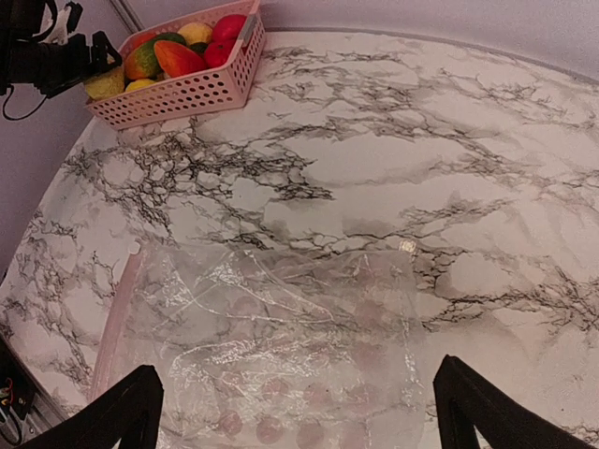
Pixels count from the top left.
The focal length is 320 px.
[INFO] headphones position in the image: Not in the image.
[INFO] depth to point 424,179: 33.1 cm.
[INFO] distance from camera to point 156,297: 34.6 cm.
